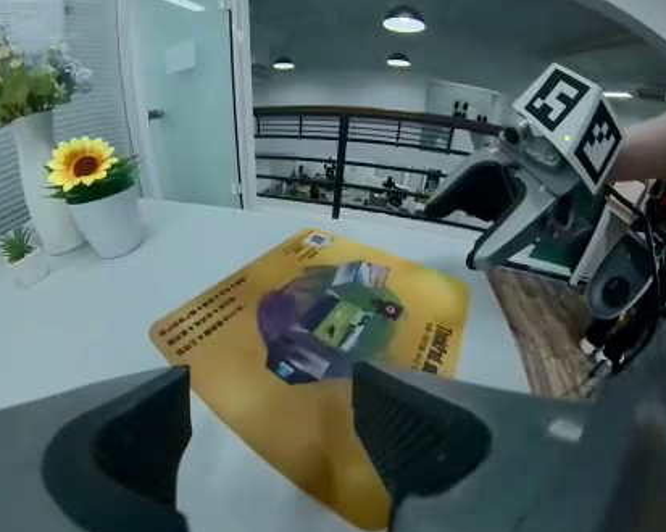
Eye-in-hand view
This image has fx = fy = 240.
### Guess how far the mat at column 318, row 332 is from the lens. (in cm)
22.0 centimetres

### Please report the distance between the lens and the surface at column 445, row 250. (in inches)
14.7 inches

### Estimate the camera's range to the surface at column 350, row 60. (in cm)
411.7 centimetres

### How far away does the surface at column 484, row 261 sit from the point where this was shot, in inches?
8.0 inches

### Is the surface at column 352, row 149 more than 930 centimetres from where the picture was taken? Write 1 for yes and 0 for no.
0

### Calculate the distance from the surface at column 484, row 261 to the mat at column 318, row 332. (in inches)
6.2 inches

